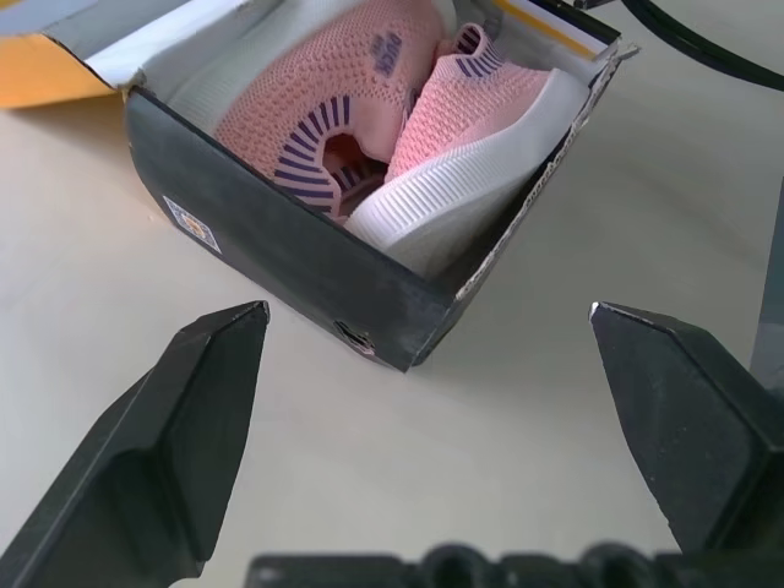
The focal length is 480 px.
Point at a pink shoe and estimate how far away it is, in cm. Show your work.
Position in the image: (491, 116)
Edges: (408, 121), (519, 189)
Size in pixels = √((519 - 408)² + (189 - 121)²) = 130 px
True size ≈ 4.8 cm
Depth = focal length · true size / size in pixels = 480 · 4.8 / 130 = 17.7 cm
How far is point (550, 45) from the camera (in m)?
0.227
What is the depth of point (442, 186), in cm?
15.1
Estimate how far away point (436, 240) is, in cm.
15.1
